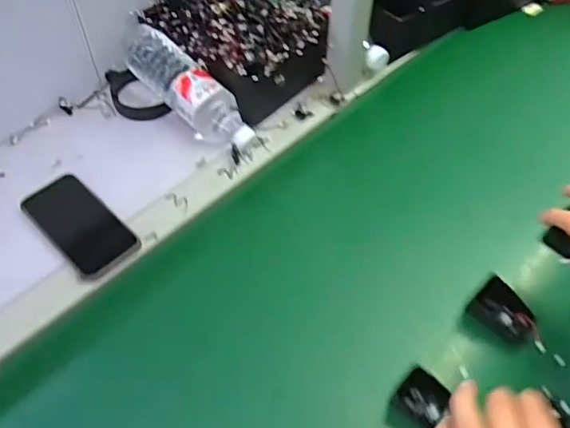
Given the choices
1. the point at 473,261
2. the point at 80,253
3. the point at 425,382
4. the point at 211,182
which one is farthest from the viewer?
the point at 473,261

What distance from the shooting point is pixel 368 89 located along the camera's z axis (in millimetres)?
817

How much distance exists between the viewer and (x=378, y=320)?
0.819 meters

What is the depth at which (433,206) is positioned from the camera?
86.0cm

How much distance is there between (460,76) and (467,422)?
64.7 cm

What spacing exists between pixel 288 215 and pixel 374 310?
0.195m

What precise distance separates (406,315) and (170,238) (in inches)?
15.21

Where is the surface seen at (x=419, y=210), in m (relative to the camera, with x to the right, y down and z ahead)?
(0.212, -0.006, 0.857)

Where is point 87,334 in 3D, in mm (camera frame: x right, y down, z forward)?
(-233, 142, 643)

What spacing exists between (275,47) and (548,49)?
47.4 centimetres

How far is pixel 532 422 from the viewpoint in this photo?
33.9 centimetres

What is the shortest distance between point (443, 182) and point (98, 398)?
1.954 ft

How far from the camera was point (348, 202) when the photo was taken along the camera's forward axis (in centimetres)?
83.2

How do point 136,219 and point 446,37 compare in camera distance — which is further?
point 446,37

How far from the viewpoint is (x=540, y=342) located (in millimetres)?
553

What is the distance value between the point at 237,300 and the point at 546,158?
0.529m

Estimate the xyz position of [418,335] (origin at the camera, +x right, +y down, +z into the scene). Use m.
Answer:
(0.204, 0.185, 0.829)

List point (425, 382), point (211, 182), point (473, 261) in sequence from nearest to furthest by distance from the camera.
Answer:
point (425, 382)
point (211, 182)
point (473, 261)

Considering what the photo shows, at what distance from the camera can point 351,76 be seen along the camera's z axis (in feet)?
2.579

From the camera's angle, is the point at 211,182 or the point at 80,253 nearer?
the point at 80,253

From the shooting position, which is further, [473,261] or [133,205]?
[473,261]

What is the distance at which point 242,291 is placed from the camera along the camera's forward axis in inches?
29.01

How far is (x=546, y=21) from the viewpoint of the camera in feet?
3.008
